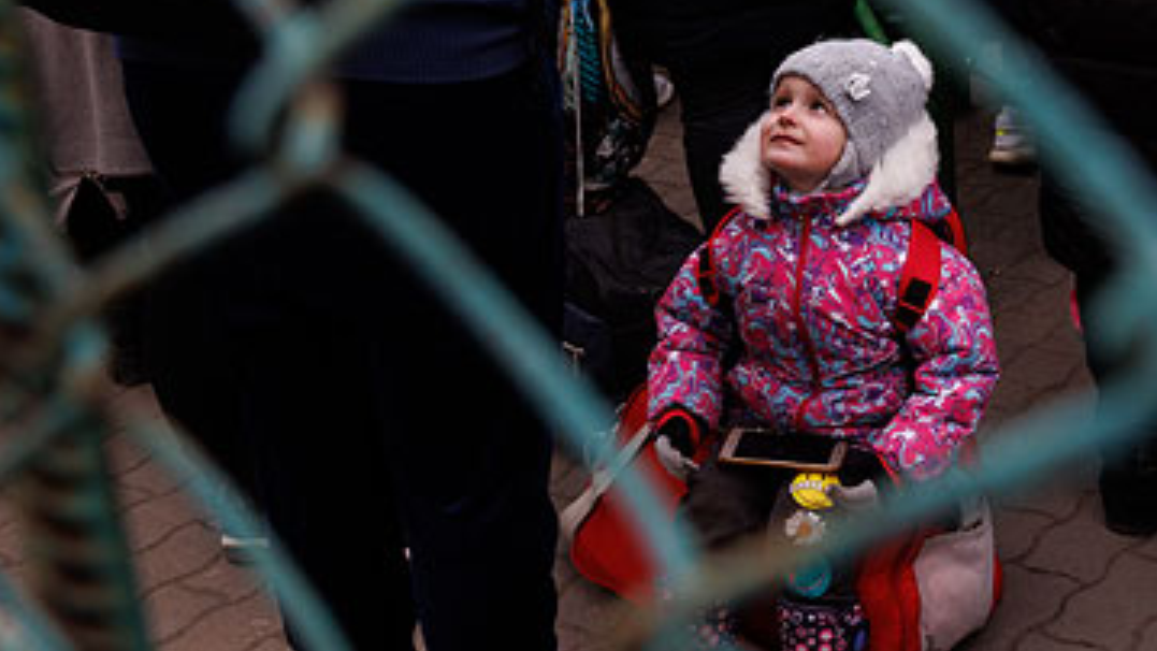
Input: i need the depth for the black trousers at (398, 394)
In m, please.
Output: 2.43 m.
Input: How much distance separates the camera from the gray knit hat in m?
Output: 2.96 m.
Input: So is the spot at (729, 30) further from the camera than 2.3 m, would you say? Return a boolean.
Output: True
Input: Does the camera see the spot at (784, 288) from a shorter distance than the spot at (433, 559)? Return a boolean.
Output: False
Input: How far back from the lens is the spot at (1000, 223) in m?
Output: 4.28 m.
